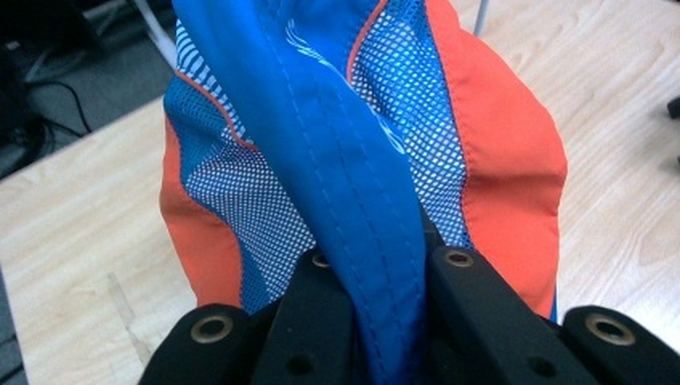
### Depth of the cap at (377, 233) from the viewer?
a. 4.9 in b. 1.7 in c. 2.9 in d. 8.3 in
c

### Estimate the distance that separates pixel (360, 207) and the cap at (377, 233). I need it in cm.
0.7 cm.

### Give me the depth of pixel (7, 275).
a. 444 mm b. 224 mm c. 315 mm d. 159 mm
c

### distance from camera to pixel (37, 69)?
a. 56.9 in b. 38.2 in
a

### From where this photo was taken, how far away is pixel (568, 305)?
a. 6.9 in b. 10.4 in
b

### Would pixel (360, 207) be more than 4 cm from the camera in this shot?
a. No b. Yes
b

